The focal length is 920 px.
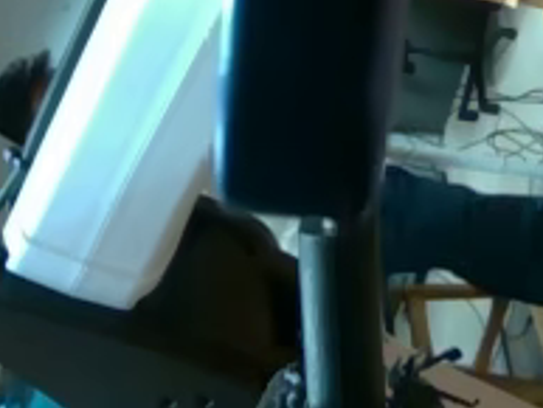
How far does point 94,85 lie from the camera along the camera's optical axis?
0.29 meters

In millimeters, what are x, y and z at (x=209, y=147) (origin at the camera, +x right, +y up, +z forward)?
(-19, 19, 303)

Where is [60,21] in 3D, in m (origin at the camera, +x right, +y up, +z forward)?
(-1.101, 0.973, 4.890)

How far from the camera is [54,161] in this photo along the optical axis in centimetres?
31.1

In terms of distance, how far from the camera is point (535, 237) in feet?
7.28

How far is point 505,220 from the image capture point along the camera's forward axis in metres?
2.25

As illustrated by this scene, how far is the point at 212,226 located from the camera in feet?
1.26

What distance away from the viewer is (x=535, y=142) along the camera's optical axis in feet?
11.07

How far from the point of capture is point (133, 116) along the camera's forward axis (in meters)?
0.30

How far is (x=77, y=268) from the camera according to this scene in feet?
1.09

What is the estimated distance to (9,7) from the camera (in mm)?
4874
